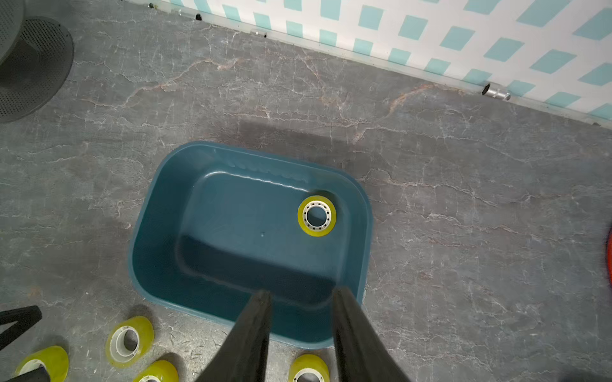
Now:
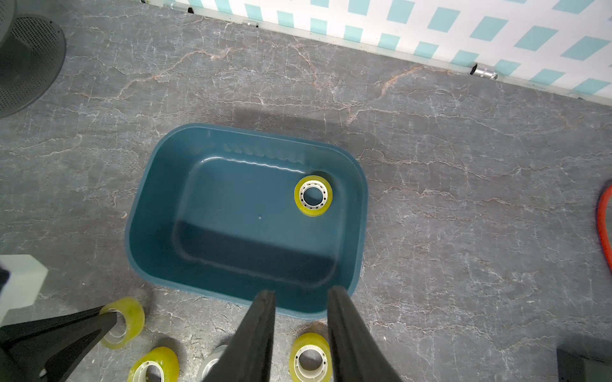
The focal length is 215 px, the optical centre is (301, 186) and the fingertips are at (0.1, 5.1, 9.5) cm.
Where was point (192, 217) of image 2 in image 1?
[195, 231]
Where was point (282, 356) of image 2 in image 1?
[281, 376]
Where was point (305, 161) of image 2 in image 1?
[309, 180]
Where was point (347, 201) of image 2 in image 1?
[351, 223]
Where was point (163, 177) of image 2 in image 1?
[167, 193]
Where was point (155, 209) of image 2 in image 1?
[159, 223]
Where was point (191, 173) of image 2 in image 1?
[195, 186]
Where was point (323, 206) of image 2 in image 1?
[326, 227]
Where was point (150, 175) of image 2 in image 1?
[155, 190]
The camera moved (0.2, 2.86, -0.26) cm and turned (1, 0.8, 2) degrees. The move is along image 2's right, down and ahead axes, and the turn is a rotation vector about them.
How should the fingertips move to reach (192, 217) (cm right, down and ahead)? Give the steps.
Match in image 1: (195, 231)
Lens distortion: small
Without the rotation = (195, 231) rotated by (-1, -0.8, -2) degrees = (193, 239)
Parallax in y = 239 - 217 = 22 px
Pixels from centre = 239 - 186 = 53 px
Depth = (focal length * move down - pixels from centre * move ahead) / parallax = (215 * 2.86 - 53 * (-0.26)) / 22 = (614.9 - (-13.78)) / 22 = 628.68 / 22 = 28.6 cm
Right of the camera ≈ -14.6 cm
Down from the camera ≈ 3.9 cm
Offset = (right, down, depth) - fingertips = (-14.6, 3.9, 28.6) - (0.1, 5.1, 9.5) = (-14.7, -1.2, 19.1) cm
Between the fingers? no
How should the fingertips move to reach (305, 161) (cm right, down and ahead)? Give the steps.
Match in image 1: (309, 180)
Lens distortion: small
Without the rotation = (309, 180) rotated by (-1, -0.8, -2) degrees = (306, 184)
Parallax in y = 184 - 161 = 23 px
Pixels from centre = 184 - 186 = -2 px
Depth = (focal length * move down - pixels from centre * move ahead) / parallax = (215 * 2.86 - (-2) * (-0.26)) / 23 = (614.9 - 0.52) / 23 = 614.38 / 23 = 26.7 cm
Right of the camera ≈ 0.5 cm
Down from the camera ≈ -2.9 cm
Offset = (right, down, depth) - fingertips = (0.5, -2.9, 26.7) - (0.1, 5.1, 9.5) = (0.4, -8.0, 17.2) cm
Between the fingers? no
